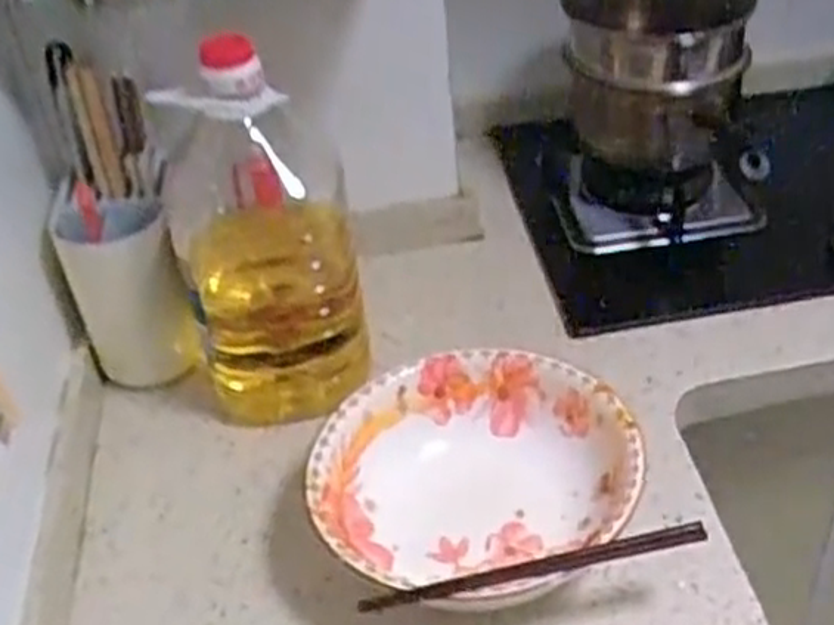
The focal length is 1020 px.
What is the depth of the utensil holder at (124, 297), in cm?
91.9
